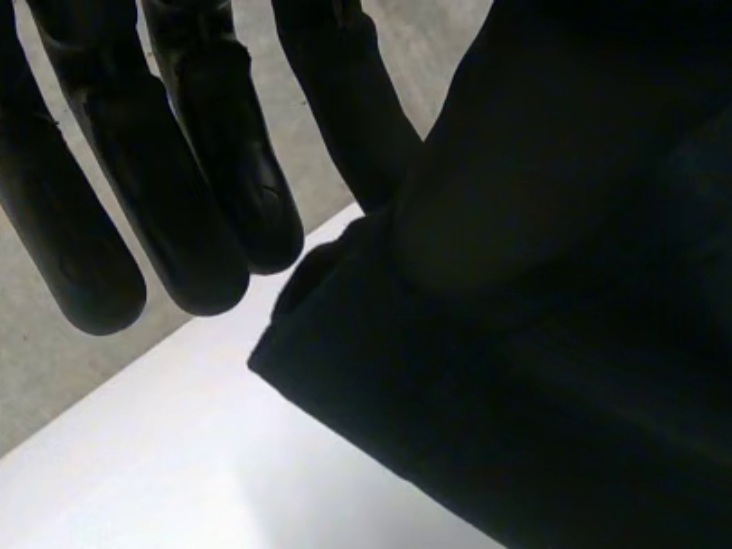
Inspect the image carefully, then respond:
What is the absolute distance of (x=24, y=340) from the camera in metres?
0.54

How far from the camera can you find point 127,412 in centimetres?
48.1

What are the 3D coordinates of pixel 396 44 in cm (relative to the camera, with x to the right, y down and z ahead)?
(2.2, -18.0, 57.2)

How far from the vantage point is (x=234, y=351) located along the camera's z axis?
475 millimetres

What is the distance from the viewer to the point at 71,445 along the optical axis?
1.589ft

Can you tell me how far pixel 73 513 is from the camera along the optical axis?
39.1cm

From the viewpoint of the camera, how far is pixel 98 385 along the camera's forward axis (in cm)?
56.1

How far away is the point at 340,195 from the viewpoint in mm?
588

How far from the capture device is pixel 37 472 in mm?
475

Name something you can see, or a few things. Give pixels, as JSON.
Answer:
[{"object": "cloth", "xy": [579, 423]}]
